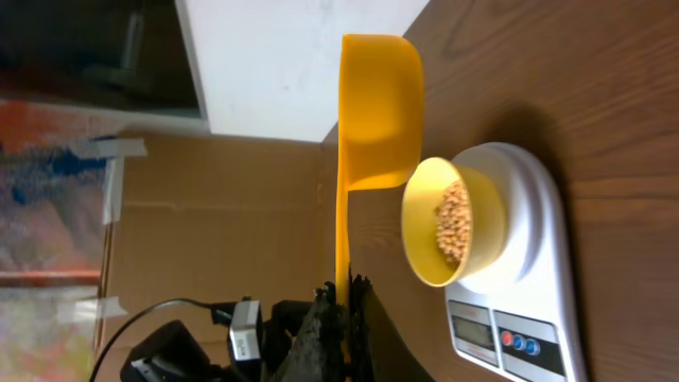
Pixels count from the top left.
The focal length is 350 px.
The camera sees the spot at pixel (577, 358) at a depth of 25.4 cm.
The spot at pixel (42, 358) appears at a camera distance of 85.3 cm.
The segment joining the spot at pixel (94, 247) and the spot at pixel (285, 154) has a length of 59.6 cm.
